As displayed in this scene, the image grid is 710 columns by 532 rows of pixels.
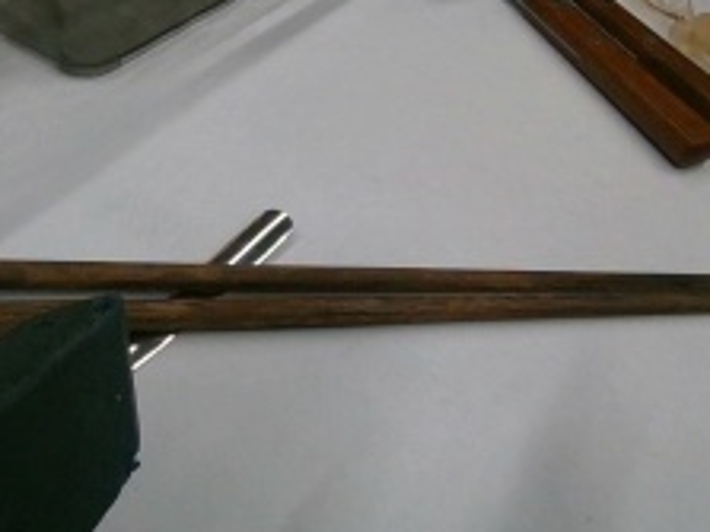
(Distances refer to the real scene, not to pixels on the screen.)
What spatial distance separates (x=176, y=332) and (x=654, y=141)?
0.17 metres

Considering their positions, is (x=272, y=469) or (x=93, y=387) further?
(x=272, y=469)

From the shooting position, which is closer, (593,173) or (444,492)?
(444,492)

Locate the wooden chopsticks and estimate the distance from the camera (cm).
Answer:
(370,291), 17.0 cm

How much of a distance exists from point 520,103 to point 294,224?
3.81 inches

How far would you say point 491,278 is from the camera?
0.568 feet

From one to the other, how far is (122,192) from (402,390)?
0.300ft

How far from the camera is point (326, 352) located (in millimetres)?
160

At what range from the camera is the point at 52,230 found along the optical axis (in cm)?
17.6

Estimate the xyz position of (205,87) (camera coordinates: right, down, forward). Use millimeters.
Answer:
(-46, -56, 220)

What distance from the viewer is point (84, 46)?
0.690ft

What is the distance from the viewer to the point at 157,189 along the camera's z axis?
0.19 m

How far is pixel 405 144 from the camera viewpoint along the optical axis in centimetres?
21.2

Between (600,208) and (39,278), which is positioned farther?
(600,208)

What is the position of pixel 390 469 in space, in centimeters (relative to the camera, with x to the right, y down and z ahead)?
(0.7, 4.2, 14.2)

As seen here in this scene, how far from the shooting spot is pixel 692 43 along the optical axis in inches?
10.17

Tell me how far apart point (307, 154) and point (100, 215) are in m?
0.06

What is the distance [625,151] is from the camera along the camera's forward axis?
220 millimetres
